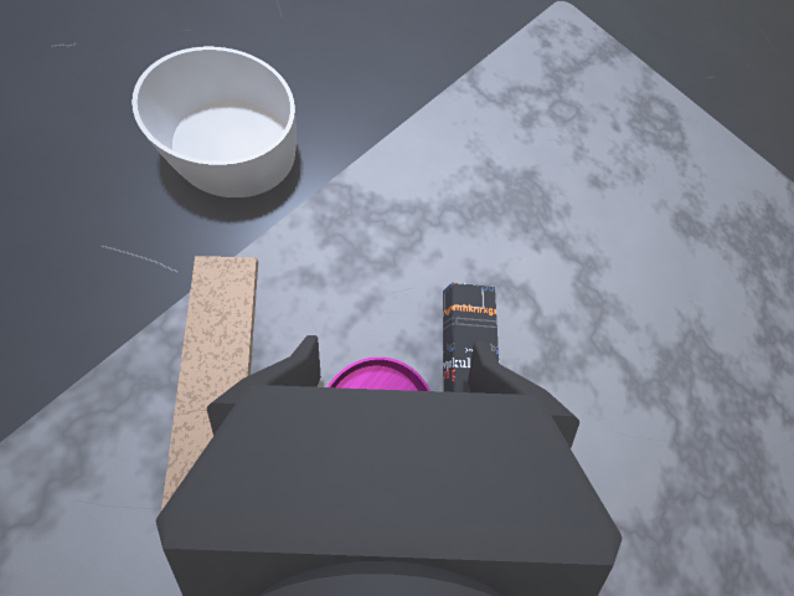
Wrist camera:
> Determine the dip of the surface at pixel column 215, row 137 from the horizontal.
Approximately 0 degrees.
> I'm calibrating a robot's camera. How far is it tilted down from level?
Approximately 70 degrees.
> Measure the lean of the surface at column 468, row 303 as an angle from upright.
Approximately 90 degrees.
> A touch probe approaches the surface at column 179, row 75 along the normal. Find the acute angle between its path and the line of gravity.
Approximately 87 degrees.
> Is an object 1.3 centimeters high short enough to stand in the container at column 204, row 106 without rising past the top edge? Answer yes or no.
Yes.
